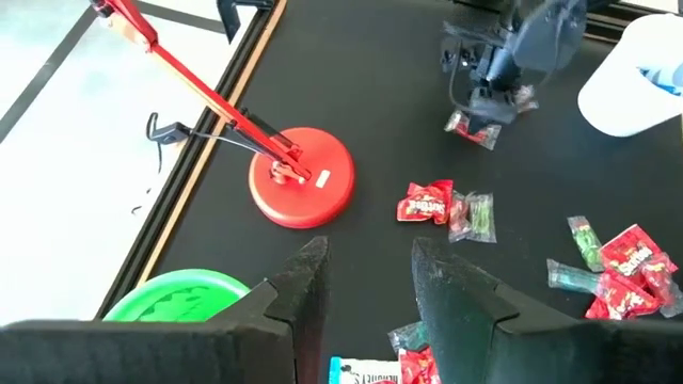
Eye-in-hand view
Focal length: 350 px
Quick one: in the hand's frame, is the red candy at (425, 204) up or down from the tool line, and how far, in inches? 4.7 inches down.
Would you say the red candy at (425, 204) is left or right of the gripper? Right.
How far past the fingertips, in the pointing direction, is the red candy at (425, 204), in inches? 13.7 inches.
